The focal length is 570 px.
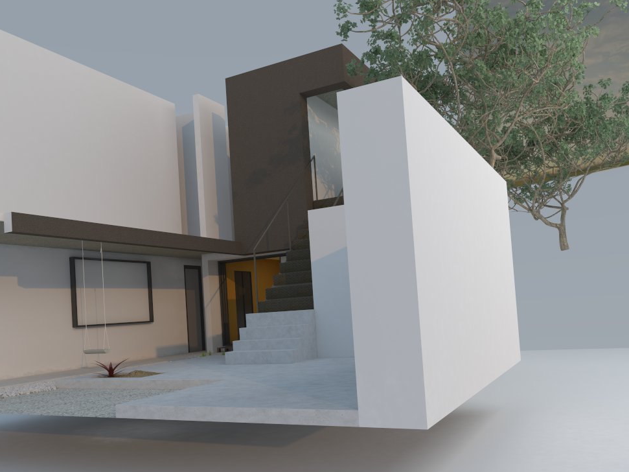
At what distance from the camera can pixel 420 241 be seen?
3928mm

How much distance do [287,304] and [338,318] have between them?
1.02 meters

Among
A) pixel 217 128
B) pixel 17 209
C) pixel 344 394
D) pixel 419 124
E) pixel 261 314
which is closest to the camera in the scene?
pixel 419 124

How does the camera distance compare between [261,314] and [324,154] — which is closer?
[261,314]

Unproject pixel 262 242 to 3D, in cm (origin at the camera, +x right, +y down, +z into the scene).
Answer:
(-107, 14, 1170)

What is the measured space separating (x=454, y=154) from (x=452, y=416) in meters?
3.67

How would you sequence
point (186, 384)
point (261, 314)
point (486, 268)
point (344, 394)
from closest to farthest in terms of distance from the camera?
point (344, 394)
point (486, 268)
point (186, 384)
point (261, 314)

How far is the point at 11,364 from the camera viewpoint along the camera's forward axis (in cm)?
916

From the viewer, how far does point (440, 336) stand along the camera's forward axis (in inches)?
163

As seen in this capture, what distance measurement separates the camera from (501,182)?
725 cm

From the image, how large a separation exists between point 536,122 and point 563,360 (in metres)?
5.38

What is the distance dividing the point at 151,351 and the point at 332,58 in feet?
22.9

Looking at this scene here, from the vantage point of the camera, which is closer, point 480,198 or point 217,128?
point 480,198

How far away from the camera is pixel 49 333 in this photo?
986 cm

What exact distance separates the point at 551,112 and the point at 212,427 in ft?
38.9

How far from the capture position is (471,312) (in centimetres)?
511

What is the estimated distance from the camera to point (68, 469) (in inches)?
225

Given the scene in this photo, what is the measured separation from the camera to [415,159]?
403 cm

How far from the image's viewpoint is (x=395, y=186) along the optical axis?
153 inches

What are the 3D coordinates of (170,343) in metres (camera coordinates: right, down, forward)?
(-3.18, 2.37, 12.45)

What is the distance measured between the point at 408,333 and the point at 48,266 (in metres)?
8.23

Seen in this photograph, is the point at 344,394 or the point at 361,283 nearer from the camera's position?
the point at 361,283

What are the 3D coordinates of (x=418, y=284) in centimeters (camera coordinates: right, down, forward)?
(69, 32, 379)
